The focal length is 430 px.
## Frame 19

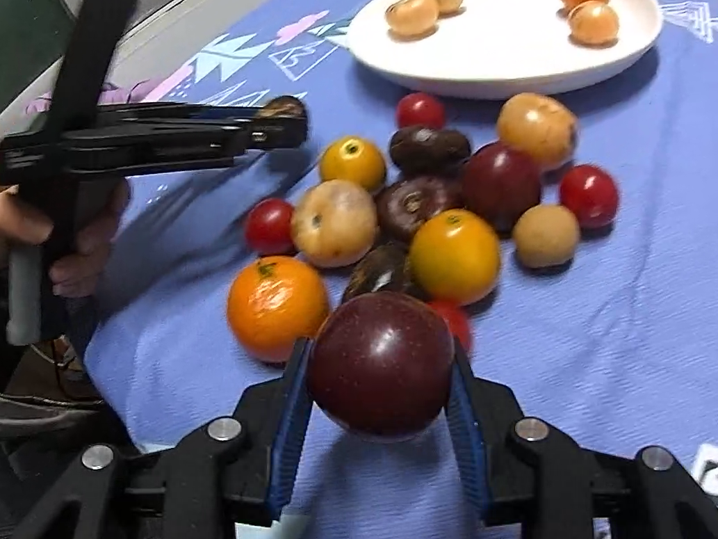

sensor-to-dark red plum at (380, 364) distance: 10 centimeters
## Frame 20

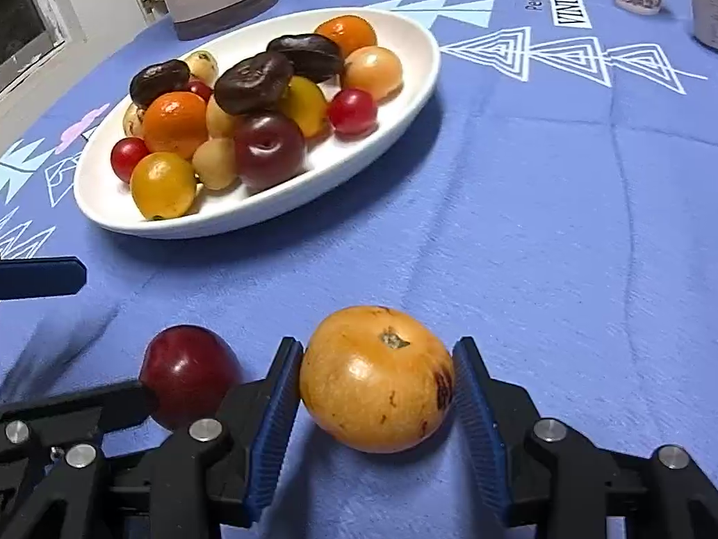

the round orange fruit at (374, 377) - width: 4 centimeters
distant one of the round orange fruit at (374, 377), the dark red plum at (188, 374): the dark red plum
